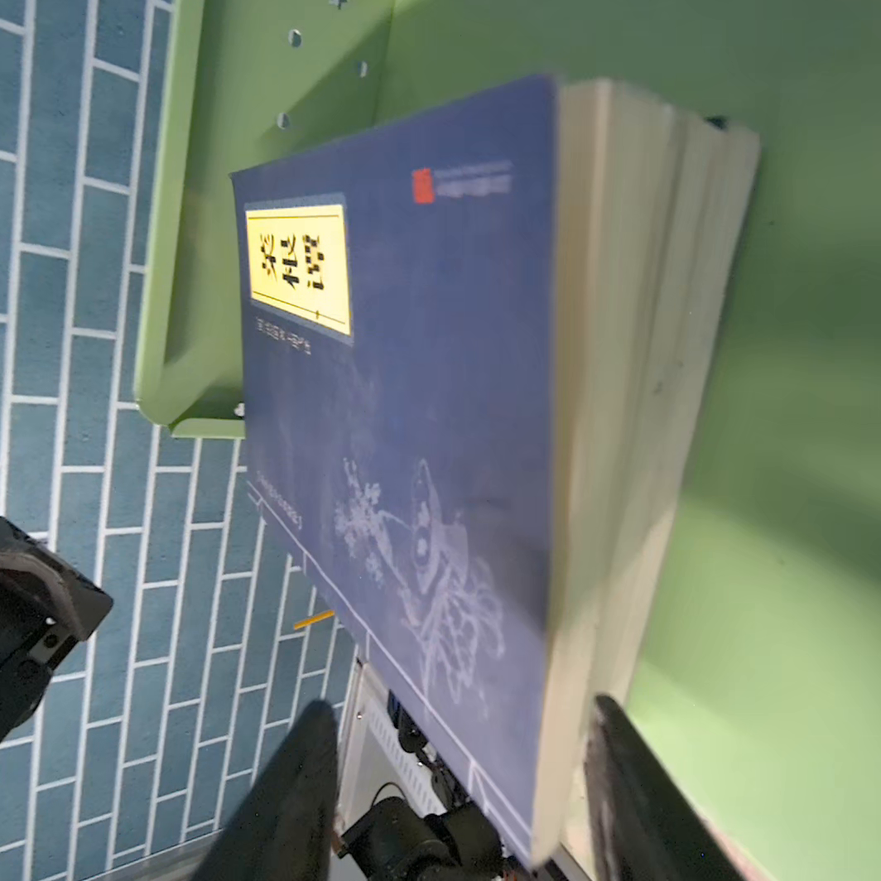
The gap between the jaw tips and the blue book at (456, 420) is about 2 inches.
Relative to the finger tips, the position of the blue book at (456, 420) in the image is higher.
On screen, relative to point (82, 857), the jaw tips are higher.
